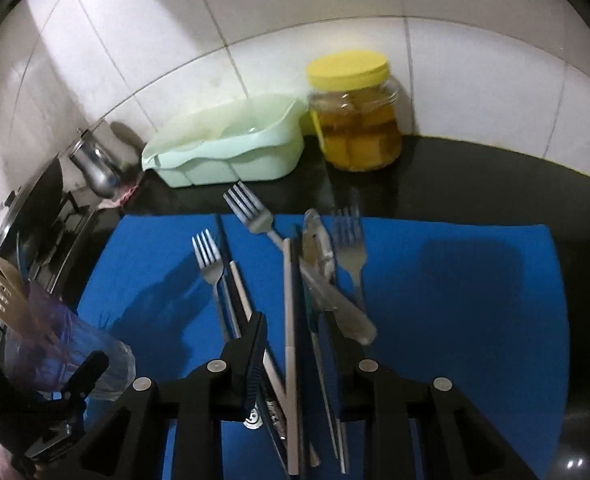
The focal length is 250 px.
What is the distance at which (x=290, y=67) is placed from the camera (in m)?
0.236

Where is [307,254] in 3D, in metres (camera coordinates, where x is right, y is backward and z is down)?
(0.010, -0.200, 0.012)

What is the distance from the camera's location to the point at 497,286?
5.40 inches

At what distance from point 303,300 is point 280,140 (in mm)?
146

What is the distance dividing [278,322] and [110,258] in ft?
0.943

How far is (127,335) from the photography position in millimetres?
208

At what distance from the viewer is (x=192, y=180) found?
31.0 cm

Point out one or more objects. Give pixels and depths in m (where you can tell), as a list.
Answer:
- yellow-lidded jar (353,117): 0.194 m
- cup (70,347)
- blue mat (454,307): 0.145 m
- mint green tray (228,153): 0.240 m

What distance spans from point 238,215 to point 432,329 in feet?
0.666

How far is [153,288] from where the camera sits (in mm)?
233

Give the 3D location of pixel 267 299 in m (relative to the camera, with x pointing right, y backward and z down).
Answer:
(-0.022, -0.191, 0.046)

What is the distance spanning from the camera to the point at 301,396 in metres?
0.138

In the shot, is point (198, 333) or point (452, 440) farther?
point (198, 333)

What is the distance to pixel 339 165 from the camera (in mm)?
242

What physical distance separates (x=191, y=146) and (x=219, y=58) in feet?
0.403

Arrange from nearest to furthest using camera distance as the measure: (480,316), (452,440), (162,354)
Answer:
(452,440)
(480,316)
(162,354)

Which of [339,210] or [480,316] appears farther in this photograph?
[339,210]

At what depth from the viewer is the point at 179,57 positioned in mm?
238
